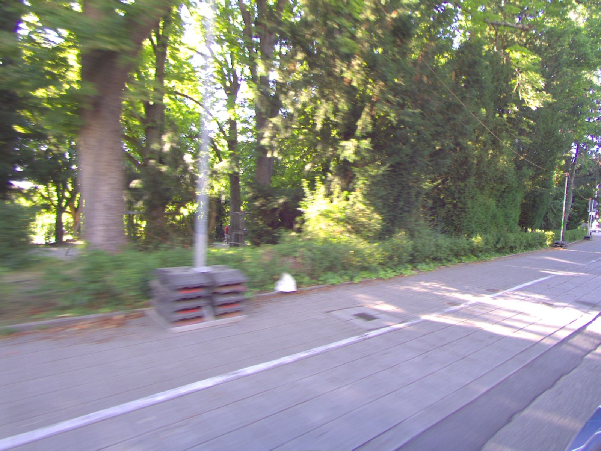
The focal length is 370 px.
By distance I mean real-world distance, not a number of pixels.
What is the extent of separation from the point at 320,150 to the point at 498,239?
8782 millimetres

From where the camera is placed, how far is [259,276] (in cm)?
627

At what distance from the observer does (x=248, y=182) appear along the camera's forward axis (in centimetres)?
1246

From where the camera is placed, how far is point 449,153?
10272 millimetres

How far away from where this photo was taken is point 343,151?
7941mm

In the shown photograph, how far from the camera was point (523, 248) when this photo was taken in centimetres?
1454

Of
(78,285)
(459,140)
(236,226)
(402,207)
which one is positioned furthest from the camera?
(236,226)

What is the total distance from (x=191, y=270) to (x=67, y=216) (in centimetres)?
4375

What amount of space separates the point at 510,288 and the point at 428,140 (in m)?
3.66

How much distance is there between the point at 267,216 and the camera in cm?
1208

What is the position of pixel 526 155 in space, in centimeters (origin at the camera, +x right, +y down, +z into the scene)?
(916, -272, 1483)

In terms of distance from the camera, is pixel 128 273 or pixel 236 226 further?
pixel 236 226

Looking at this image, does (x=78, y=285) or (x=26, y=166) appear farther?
(x=26, y=166)

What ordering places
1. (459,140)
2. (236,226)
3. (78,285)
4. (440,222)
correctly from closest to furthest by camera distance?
(78,285) < (459,140) < (440,222) < (236,226)

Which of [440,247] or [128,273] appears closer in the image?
[128,273]

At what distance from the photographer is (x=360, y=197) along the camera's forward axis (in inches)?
324

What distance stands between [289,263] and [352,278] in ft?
4.24

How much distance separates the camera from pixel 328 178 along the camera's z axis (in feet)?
30.6

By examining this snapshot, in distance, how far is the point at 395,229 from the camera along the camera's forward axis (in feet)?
30.3

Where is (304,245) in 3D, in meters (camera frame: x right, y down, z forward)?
(0.10, 0.40, 7.80)

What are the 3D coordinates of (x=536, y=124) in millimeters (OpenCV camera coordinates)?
(8812, -3605, 13623)

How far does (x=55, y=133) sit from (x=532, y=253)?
14.6m

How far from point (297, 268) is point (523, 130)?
484 inches
